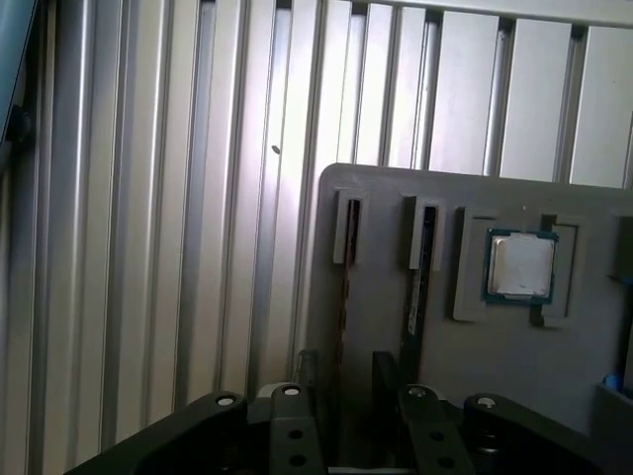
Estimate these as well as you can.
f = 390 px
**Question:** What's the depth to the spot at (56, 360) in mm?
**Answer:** 212 mm

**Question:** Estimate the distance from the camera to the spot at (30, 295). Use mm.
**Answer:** 210 mm

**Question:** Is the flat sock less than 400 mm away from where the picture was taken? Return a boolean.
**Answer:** can't see any flat sock

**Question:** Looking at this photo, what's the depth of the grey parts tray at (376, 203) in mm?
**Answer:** 203 mm

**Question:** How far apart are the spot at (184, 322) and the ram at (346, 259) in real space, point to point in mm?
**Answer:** 95 mm

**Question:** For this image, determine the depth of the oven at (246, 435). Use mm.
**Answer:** oven not visible

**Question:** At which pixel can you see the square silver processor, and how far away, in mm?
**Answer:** (520, 265), 195 mm

